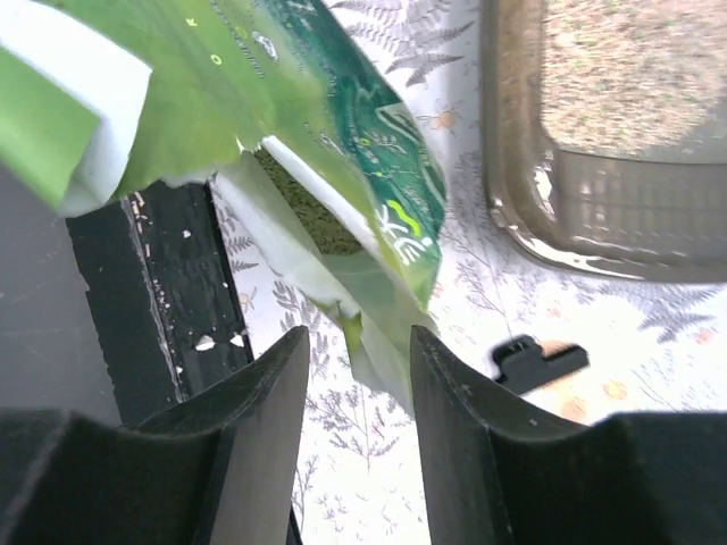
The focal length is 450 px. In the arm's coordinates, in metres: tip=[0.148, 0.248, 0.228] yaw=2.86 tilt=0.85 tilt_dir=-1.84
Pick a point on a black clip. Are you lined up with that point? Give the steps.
Black clip: at (526, 369)
Where the gripper would land if lowered vertically: (368, 296)
Error right in the picture ~ 0.122 m
Error up in the picture ~ -0.056 m
Picture right, in the arm's axes = (cos(yaw), sin(yaw)) = (cos(2.86), sin(2.86)) = (-0.961, 0.278)
Picture up, in the arm's axes = (-sin(yaw), cos(yaw)) = (-0.278, -0.961)
Move = error right * picture right + error up * picture up = 0.122 * (-0.961, 0.278) + (-0.056) * (-0.278, -0.961) = (-0.102, 0.088) m
Goal = tip + move = (0.148, 0.248) + (-0.102, 0.088) = (0.046, 0.336) m
Length of the move = sqrt((-0.102)**2 + 0.088**2) = 0.135 m
Lined up (within 0.02 m)? 0.135 >= 0.02, so no
